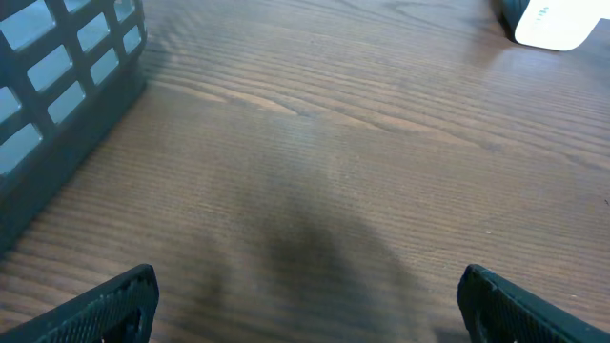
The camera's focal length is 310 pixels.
How far is the grey basket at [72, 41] laterally from where the fingertips are, in m? Digits only. Count left as positive. 0.121
What depth would a depth sensor at the camera report for the grey basket, in m? Digits only. 0.158
Homework: in the wrist camera image, how far above or below the gripper axis is the grey basket, in m? Digits only. Use signs: + is up. 0.063
